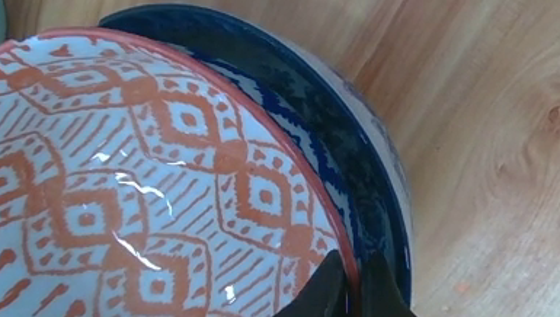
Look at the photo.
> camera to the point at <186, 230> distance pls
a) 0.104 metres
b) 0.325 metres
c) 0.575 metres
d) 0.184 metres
d
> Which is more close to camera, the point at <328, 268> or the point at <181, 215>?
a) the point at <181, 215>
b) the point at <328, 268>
b
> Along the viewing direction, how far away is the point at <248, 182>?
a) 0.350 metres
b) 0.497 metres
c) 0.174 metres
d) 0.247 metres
c
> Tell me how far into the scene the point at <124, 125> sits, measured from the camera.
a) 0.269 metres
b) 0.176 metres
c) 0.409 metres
b
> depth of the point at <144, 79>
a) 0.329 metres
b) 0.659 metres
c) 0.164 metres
c
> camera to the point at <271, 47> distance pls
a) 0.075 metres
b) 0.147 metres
b
